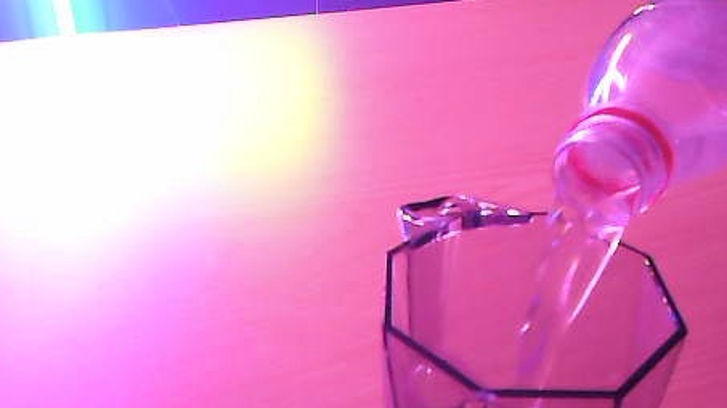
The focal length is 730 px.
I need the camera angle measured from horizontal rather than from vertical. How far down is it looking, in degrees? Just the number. 32
